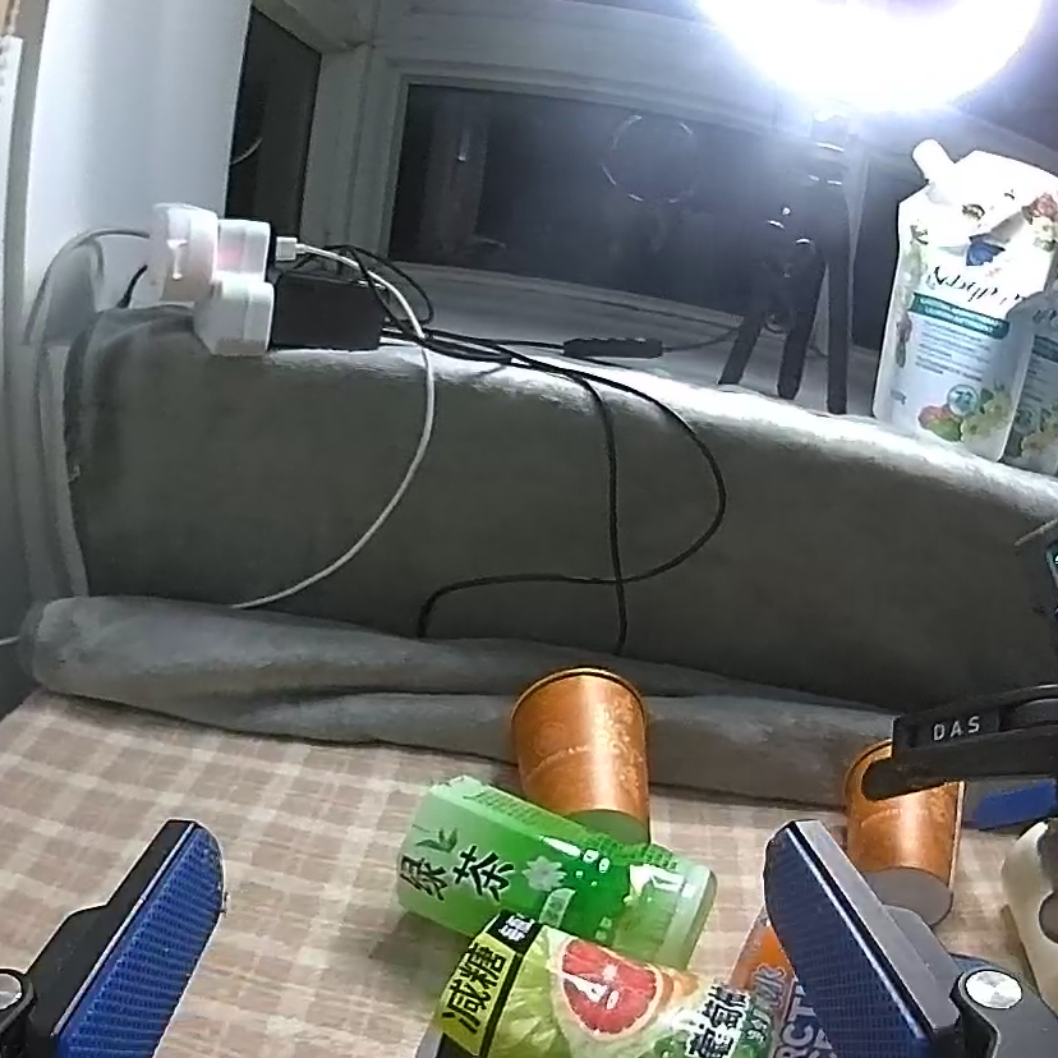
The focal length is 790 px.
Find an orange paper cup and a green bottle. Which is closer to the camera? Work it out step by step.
Orange paper cup: pixel (575, 726), depth ≈ 37.3 cm
Green bottle: pixel (483, 852), depth ≈ 29.8 cm
Depths: 29.8 < 37.3
Closer: green bottle
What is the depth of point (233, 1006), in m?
0.269
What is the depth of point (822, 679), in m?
0.449
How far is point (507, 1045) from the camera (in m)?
0.203
